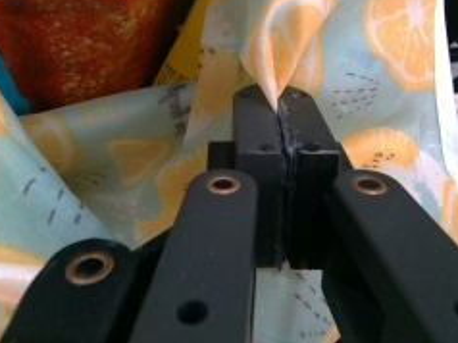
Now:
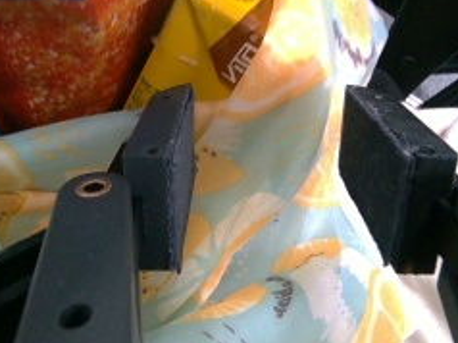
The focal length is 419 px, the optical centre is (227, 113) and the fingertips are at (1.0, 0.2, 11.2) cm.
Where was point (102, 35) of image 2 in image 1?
[133, 24]
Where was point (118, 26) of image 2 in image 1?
[147, 14]
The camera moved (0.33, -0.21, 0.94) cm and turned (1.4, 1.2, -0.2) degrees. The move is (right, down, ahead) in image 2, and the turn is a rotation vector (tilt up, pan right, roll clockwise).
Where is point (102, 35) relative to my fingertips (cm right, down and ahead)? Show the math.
Same point in image 1: (133, 24)
Lens distortion: small
Without the rotation = (133, 24) rotated by (-1.4, -1.2, 0.2) degrees = (125, 34)
Shift in x = 125 − 102 = 23 px
Pixels from centre = 125 − 227 = -102 px
Depth = (focal length × move right − pixels from centre × move ahead) ÷ shift = (419 × 0.33 − (-102) × 0.94) ÷ 23 = (138.27 − (-95.88)) ÷ 23 = 234.15 ÷ 23 = 10.2 cm
Right of the camera = (x − centre x) × depth ÷ focal length = (102 − 227) × 10.2 ÷ 419 = -3.0 cm
Down from the camera = (y − centre y) × depth ÷ focal length = (35 − 113) × 10.2 ÷ 419 = -1.9 cm
From the fingertips = (right, down, depth) − fingertips = (-3.0, -1.9, 10.2) − (1.0, 0.2, 11.2) = (-4.0, -2.1, -1.0) cm
Between the fingers? no
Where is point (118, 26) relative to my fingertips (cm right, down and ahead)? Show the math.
Same point in image 1: (147, 14)
Lens distortion: small
Without the rotation = (147, 14) rotated by (-1.4, -1.2, 0.2) degrees = (139, 24)
Shift in x = 139 − 118 = 21 px
Pixels from centre = 139 − 227 = -88 px
Depth = (focal length × move right − pixels from centre × move ahead) ÷ shift = (419 × 0.33 − (-88) × 0.94) ÷ 21 = (138.27 − (-82.72)) ÷ 21 = 220.99 ÷ 21 = 10.5 cm
Right of the camera = (x − centre x) × depth ÷ focal length = (118 − 227) × 10.5 ÷ 419 = -2.7 cm
Down from the camera = (y − centre y) × depth ÷ focal length = (26 − 113) × 10.5 ÷ 419 = -2.2 cm
From the fingertips = (right, down, depth) − fingertips = (-2.7, -2.2, 10.5) − (1.0, 0.2, 11.2) = (-3.7, -2.4, -0.7) cm
Between the fingers? no
